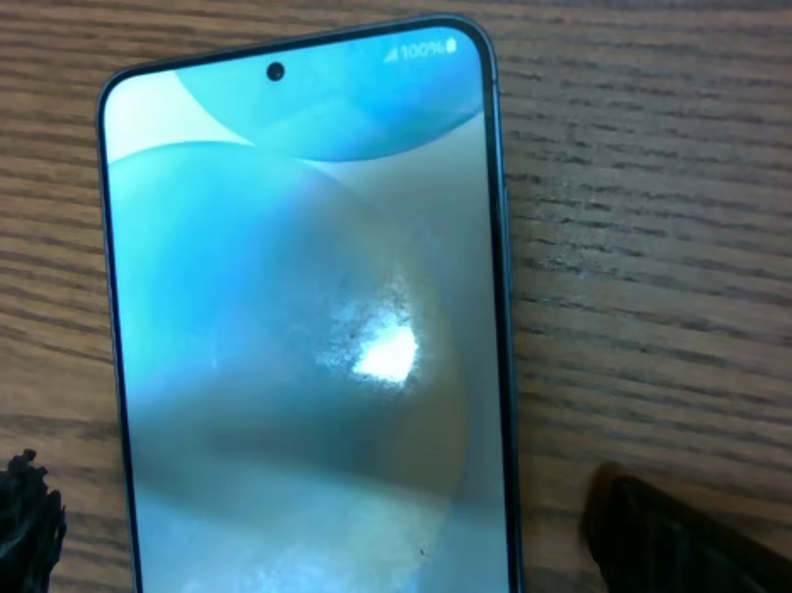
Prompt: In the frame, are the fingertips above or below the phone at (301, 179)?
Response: below

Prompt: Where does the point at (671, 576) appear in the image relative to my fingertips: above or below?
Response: below

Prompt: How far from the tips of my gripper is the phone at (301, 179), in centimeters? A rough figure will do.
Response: 6 cm

